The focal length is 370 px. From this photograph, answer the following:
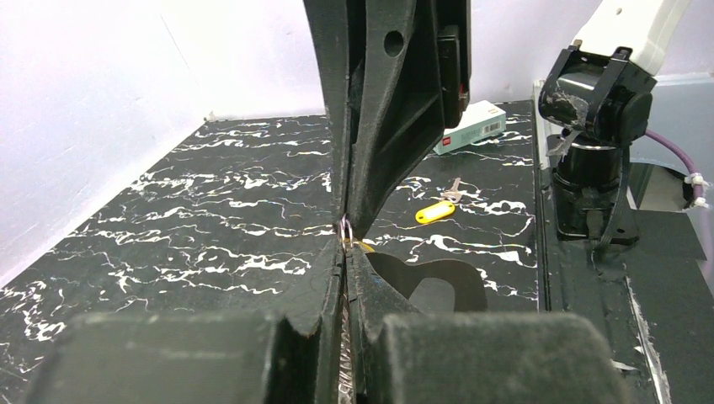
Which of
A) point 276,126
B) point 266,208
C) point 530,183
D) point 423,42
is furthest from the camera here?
point 276,126

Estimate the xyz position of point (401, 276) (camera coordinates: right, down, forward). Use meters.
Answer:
(0.053, 0.074, 0.380)

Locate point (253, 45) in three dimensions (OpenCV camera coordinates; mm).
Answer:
(-203, -332, 754)

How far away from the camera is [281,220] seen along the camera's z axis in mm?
502

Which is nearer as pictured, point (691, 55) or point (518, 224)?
point (518, 224)

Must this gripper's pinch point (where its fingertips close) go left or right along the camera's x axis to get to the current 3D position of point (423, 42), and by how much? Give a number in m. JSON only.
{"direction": "right", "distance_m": 0.032}

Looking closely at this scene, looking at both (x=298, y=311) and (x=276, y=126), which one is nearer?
(x=298, y=311)

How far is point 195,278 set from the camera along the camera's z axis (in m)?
0.449

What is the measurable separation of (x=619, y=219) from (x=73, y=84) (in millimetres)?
817

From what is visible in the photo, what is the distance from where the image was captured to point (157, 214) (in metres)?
0.590

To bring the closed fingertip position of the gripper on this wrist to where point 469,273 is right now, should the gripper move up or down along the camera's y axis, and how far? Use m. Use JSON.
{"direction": "down", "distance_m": 0.050}

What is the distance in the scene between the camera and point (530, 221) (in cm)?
39.8

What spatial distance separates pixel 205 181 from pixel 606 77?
1.917ft

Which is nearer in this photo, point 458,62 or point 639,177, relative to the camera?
point 458,62

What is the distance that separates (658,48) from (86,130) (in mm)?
809

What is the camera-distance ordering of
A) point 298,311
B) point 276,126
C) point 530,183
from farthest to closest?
point 276,126 > point 530,183 > point 298,311

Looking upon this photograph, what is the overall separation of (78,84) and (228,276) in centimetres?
47.9

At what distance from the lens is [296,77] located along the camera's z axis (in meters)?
0.770

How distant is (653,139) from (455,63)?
0.412 m

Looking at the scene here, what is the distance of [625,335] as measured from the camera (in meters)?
0.287

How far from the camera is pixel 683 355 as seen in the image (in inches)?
10.34

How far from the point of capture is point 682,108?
49.7 centimetres

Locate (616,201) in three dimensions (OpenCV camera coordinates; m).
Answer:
(0.266, -0.004, 0.360)

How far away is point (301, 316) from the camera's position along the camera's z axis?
0.073 m

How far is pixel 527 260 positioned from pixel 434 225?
109mm

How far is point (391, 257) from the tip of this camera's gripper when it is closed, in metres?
0.260

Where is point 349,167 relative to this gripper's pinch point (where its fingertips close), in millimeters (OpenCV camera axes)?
(2, -34, 6)
